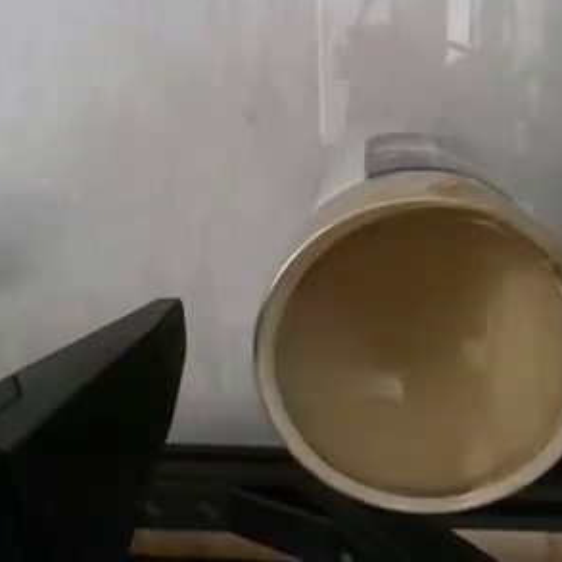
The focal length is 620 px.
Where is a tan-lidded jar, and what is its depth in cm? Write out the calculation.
Location: (424, 351)
Edges: (327, 485), (528, 214)
Size in pixels = √((528 − 327)² + (485 − 214)²) = 337 px
Real size ≈ 6.0 cm
Depth = focal length × real size ÷ size in pixels = 620 × 6.0 ÷ 337 = 11.0 cm
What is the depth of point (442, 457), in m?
0.12
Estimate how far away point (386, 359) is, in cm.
11.4
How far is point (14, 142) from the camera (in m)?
0.22
